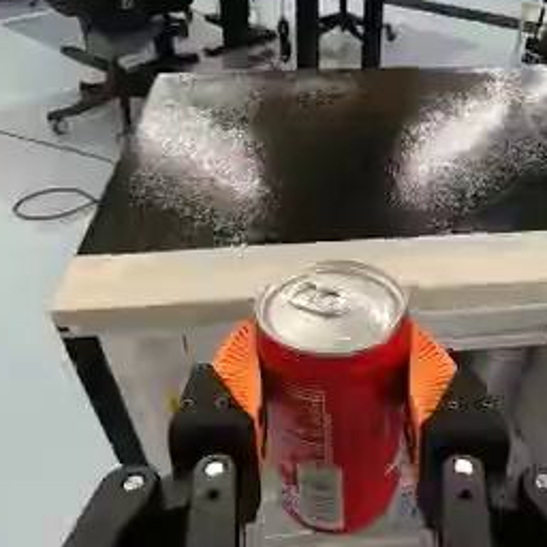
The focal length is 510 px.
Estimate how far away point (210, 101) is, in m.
0.538
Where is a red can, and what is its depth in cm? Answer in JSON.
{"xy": [332, 321], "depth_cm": 17.4}
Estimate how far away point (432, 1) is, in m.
4.134
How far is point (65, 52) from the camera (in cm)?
299.2
